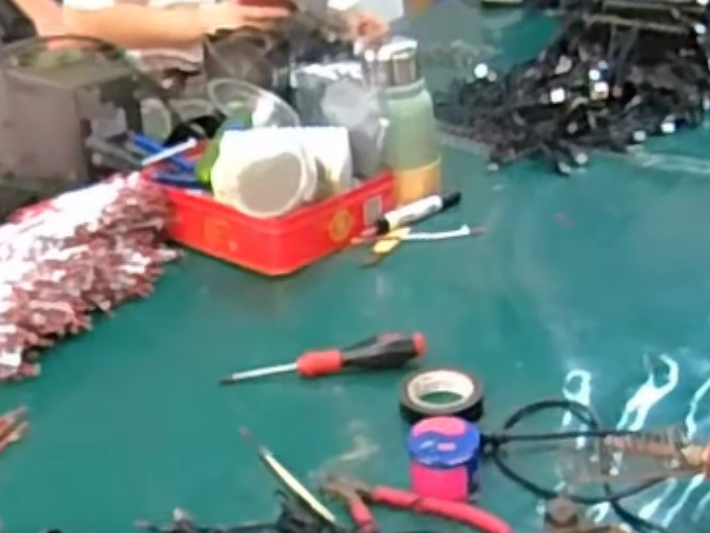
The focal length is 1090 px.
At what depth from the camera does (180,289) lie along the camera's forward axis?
1120mm

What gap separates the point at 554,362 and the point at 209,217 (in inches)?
16.81

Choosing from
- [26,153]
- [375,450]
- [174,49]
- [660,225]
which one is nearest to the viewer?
[375,450]

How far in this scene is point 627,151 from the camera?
1395 millimetres

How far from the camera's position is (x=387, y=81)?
1.219 meters

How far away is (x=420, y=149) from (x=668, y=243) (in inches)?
11.46

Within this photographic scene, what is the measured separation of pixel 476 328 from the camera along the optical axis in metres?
1.000

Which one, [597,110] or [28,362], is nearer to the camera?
[28,362]

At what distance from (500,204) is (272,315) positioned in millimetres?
321

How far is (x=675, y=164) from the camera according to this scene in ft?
4.501

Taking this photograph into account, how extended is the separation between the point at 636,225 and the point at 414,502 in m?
0.545

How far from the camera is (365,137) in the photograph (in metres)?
1.209

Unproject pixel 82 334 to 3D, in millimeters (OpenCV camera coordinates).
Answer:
(-257, 65, 1037)

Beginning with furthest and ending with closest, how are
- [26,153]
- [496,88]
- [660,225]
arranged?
1. [496,88]
2. [26,153]
3. [660,225]

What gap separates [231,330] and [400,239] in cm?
22.0

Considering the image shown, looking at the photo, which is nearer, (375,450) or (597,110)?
(375,450)

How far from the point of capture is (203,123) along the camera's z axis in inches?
53.69

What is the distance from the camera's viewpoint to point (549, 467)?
800 millimetres

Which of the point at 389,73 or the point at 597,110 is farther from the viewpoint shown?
the point at 597,110

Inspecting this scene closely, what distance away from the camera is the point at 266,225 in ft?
3.525

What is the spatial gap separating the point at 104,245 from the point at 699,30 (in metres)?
0.909

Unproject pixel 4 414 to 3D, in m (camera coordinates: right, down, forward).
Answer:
(-0.294, 0.125, 0.920)

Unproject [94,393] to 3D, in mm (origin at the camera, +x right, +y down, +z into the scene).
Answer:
(-223, 109, 939)
